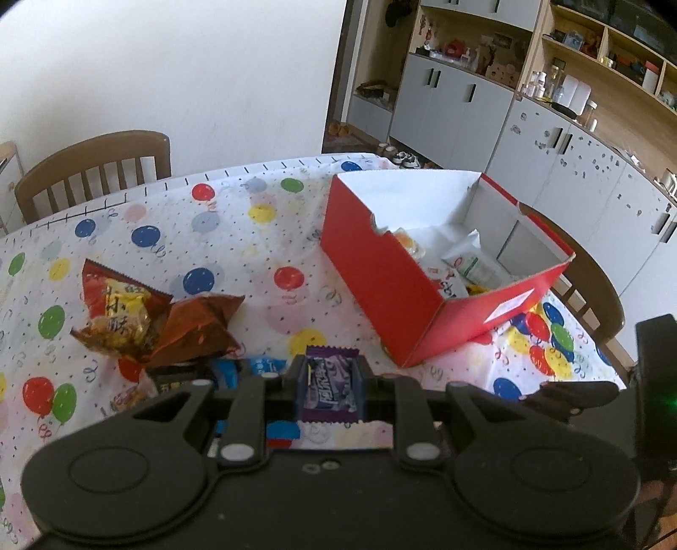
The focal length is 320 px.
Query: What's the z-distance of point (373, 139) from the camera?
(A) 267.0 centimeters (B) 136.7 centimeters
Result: A
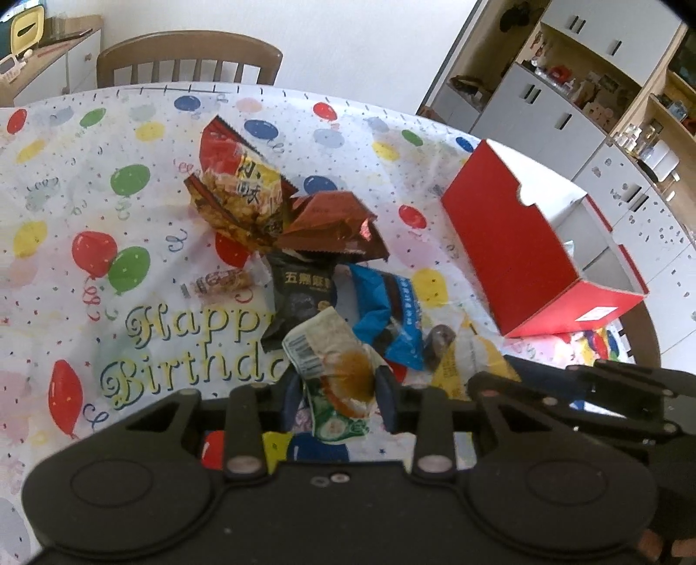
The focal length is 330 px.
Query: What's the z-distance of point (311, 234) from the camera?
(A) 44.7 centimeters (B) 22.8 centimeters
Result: B
